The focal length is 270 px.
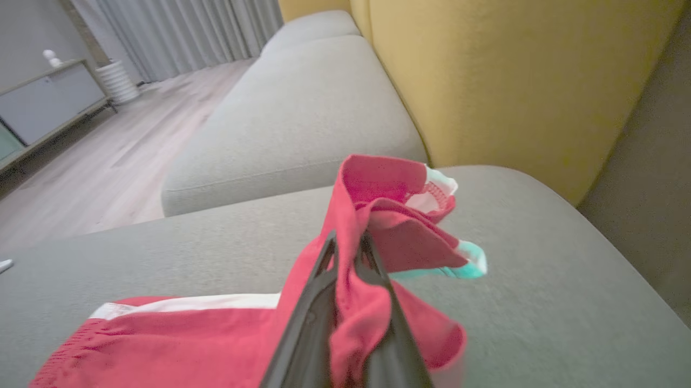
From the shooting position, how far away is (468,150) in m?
0.45

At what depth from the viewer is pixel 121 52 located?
2830 mm

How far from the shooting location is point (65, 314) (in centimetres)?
26.8

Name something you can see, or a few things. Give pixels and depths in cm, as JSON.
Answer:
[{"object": "garment", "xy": [188, 345], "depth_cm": 18.0}]

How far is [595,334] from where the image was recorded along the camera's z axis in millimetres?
187

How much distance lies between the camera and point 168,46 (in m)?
2.96

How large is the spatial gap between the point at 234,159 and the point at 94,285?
1.022ft

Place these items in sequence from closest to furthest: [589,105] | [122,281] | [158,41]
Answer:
[122,281] → [589,105] → [158,41]

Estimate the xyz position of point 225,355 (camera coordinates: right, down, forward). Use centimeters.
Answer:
(-8.1, 9.4, 17.7)

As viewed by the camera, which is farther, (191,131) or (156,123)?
(156,123)

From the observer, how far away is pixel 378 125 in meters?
0.53

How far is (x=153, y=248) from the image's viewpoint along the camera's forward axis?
1.081 ft

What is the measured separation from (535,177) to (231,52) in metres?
3.57

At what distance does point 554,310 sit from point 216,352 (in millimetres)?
252

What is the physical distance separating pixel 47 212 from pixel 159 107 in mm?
1331

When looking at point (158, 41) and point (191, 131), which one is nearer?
point (191, 131)

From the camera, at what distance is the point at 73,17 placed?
7.166ft

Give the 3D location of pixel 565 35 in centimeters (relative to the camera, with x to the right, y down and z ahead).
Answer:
(27.6, -22.7, 31.9)
